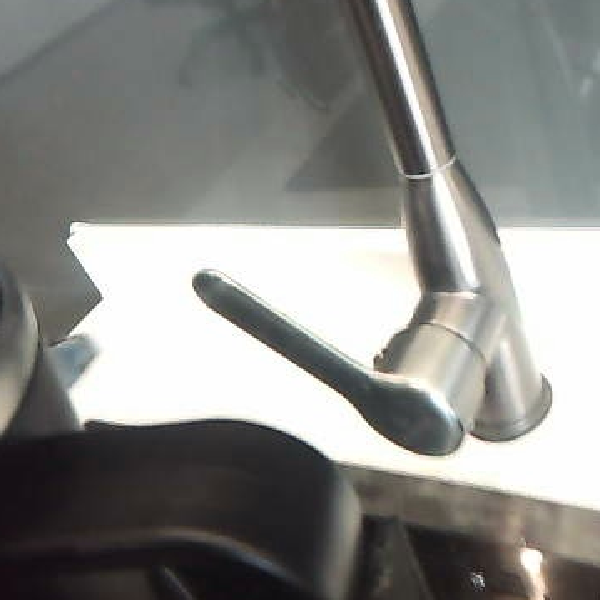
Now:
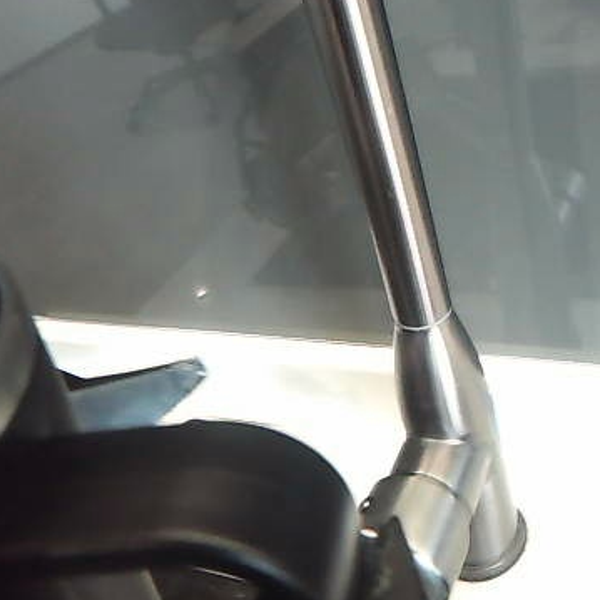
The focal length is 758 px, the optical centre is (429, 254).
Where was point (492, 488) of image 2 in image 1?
[509, 347]
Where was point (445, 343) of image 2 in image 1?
[450, 192]
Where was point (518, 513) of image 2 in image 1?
[543, 379]
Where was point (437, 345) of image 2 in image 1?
[442, 193]
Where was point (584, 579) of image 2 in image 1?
out of view
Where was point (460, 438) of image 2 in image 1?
[473, 291]
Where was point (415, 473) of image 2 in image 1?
[428, 323]
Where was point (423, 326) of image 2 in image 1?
[427, 173]
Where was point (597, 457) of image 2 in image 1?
out of view
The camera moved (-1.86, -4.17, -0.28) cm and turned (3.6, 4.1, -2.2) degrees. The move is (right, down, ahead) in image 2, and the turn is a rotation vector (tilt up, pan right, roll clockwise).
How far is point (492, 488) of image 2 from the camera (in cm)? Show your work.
Same point in image 1: (509, 347)
Lens distortion: small
Without the rotation = (509, 347) rotated by (-3.6, -4.1, 2.2) degrees = (450, 397)
Shift in y = 397 − 488 = -91 px
Pixels from centre = 397 − 254 = 143 px
Depth = (focal length × move down − pixels from centre × move ahead) / shift = (758 × (-4.17) − 143 × (-0.28)) / (-91) = (-3160.86 − (-40.04)) / (-91) = -3120.82 / (-91) = 34.3 cm
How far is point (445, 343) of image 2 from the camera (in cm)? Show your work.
Same point in image 1: (450, 192)
Lens distortion: small
Without the rotation = (450, 192) rotated by (-3.6, -4.1, 2.2) degrees = (397, 240)
Shift in y = 240 − 343 = -103 px
Pixels from centre = 240 − 254 = -14 px
Depth = (focal length × move down − pixels from centre × move ahead) / shift = (758 × (-4.17) − (-14) × (-0.28)) / (-103) = (-3160.86 − 3.92) / (-103) = -3164.78 / (-103) = 30.7 cm
